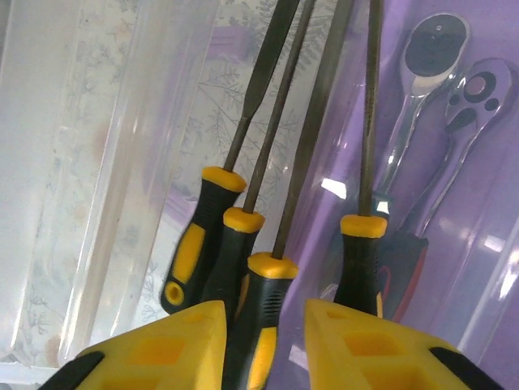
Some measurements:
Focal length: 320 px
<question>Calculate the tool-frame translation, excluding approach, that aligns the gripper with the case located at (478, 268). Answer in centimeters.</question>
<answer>In gripper coordinates, pointing the fingers straight at the case located at (478, 268) calls for a shift of 10.4 centimeters to the right and 2.5 centimeters down.</answer>
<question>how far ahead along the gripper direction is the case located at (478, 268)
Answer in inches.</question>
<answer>The case located at (478, 268): 2.1 inches.</answer>
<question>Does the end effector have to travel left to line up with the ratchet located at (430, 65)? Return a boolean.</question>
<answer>False</answer>
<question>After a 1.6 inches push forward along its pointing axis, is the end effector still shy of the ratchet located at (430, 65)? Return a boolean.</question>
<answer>True</answer>
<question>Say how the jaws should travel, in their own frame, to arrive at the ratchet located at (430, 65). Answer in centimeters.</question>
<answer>You'd move 7.8 centimeters to the right, 6.4 centimeters up and 8.8 centimeters forward.</answer>
